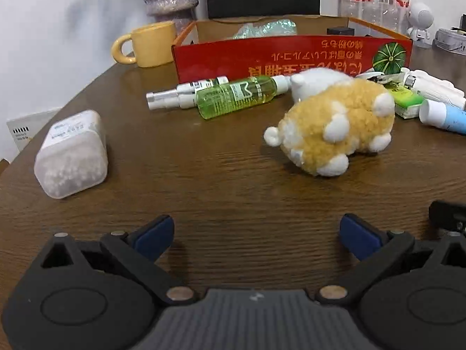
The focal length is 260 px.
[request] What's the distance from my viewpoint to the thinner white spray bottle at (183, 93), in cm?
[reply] 28.1 cm, roughly.
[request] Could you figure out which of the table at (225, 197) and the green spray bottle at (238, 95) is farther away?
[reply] The green spray bottle is farther.
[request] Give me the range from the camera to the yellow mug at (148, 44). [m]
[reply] About 0.438 m.
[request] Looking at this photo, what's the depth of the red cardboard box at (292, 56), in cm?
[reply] Close to 30.6 cm.
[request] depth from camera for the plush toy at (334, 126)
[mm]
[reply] Approximately 169 mm.
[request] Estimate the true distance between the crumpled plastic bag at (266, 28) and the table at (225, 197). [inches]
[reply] Roughly 14.2 in.
